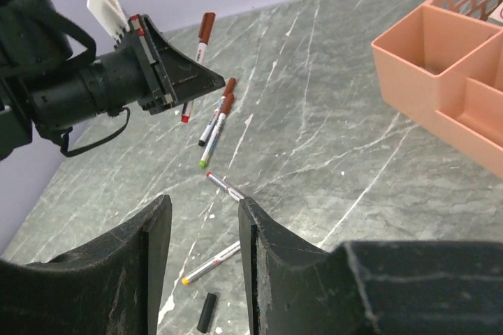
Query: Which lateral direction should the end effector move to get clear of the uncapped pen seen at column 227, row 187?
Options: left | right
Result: left
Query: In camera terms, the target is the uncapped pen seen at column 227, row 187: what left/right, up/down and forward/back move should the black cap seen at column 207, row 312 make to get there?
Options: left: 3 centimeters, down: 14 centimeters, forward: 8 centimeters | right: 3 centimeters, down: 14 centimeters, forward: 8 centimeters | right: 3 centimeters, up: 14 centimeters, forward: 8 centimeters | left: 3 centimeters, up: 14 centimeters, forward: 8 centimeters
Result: right: 3 centimeters, up: 14 centimeters, forward: 8 centimeters
